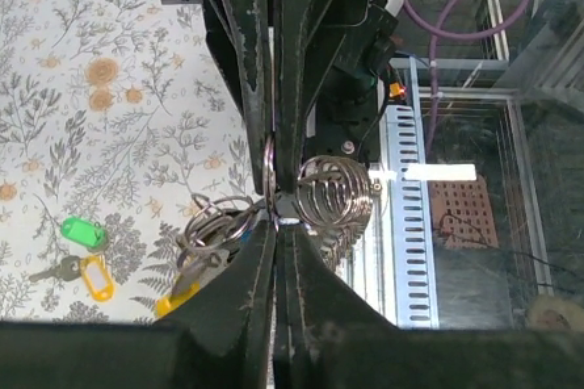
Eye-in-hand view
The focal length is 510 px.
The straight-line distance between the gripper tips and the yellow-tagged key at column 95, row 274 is 414 mm.
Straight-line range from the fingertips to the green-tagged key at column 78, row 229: 433 mm.
